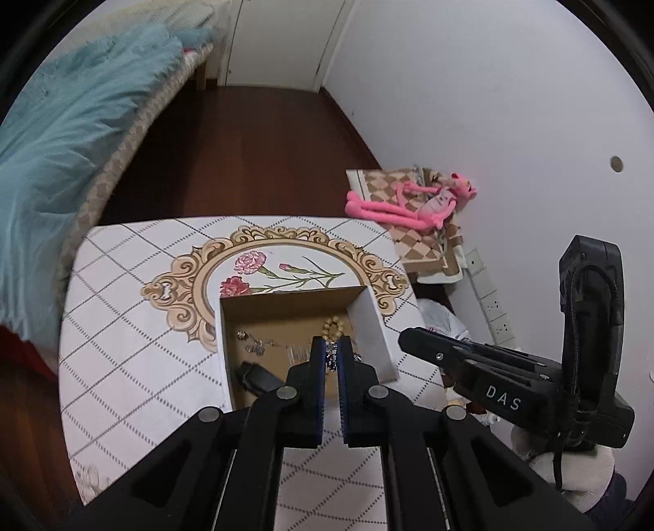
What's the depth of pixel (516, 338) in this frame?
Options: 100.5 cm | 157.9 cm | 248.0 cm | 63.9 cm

63.9 cm

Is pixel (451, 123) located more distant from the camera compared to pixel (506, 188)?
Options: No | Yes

Yes

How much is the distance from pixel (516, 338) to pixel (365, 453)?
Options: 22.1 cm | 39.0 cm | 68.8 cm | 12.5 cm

68.8 cm

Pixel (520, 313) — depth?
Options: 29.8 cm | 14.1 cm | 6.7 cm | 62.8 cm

62.8 cm

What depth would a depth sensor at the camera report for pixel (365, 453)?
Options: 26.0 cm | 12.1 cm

26.0 cm

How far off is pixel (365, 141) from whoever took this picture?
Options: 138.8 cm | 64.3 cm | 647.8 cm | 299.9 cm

138.8 cm

